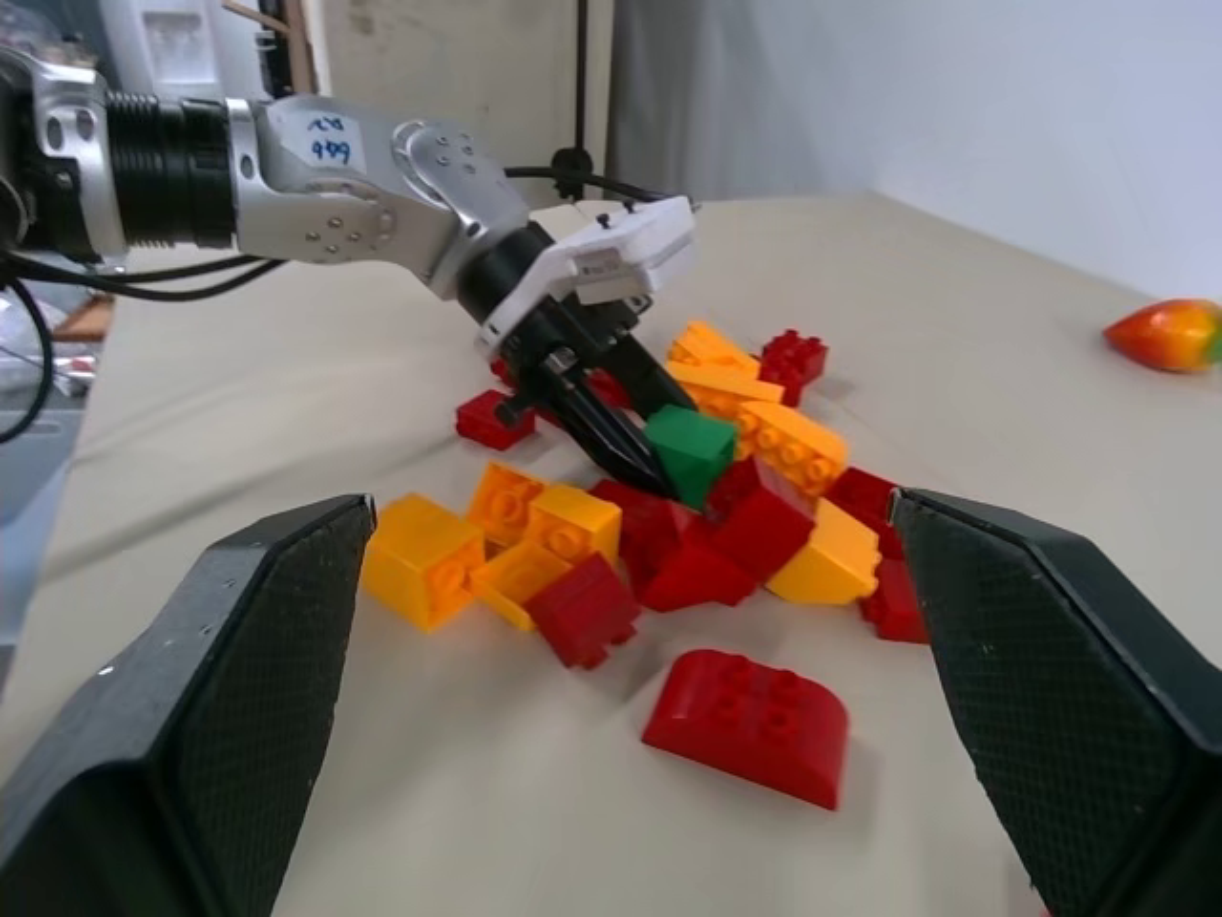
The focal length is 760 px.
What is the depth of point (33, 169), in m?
0.25
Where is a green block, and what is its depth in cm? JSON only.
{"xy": [694, 444], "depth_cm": 32.4}
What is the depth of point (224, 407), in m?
0.39
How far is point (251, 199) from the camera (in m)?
0.28
